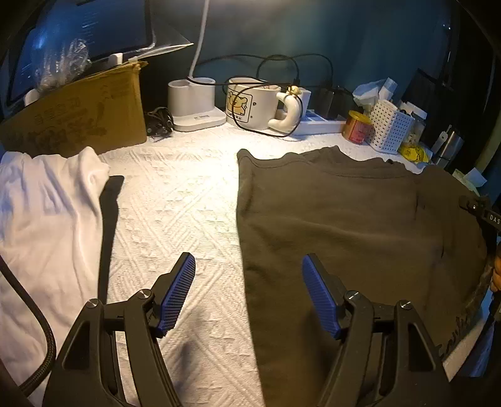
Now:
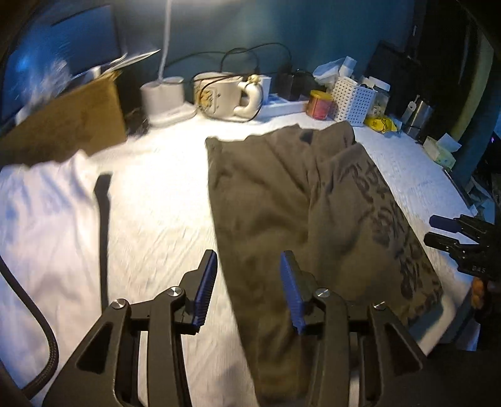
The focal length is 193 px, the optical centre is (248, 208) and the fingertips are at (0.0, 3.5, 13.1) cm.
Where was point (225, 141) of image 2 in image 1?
[258, 155]
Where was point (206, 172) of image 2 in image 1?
[235, 187]
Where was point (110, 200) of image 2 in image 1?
[119, 208]
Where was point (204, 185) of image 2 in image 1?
[231, 200]
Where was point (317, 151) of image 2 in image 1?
[353, 174]
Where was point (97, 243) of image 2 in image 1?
[98, 257]
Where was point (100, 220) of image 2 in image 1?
[104, 230]
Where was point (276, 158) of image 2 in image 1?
[311, 177]
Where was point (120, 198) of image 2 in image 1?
[131, 207]
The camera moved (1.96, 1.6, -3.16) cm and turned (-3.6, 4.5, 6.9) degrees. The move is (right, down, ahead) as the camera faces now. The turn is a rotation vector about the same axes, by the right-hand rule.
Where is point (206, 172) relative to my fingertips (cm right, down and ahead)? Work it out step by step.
Same point in image 1: (235, 187)
Lens distortion: too large to triangulate
Estimated depth ≈ 24.2 cm
Right of the camera ≈ -5.5 cm
Down from the camera ≈ -4.6 cm
Offset = (right, down, depth) - fingertips = (-5.5, -4.6, 24.2) - (0.0, 3.5, 13.1) = (-5.5, -8.1, 11.1) cm
Between the fingers? no
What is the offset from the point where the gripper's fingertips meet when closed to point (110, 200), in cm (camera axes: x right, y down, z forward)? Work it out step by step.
Same point in image 1: (119, 208)
Lens distortion: too large to triangulate
Estimated depth ≈ 19.4 cm
Right of the camera ≈ -17.0 cm
Down from the camera ≈ -0.9 cm
Offset = (right, down, depth) - fingertips = (-17.0, -0.9, 19.4) - (0.0, 3.5, 13.1) = (-17.0, -4.4, 6.3) cm
Between the fingers? no
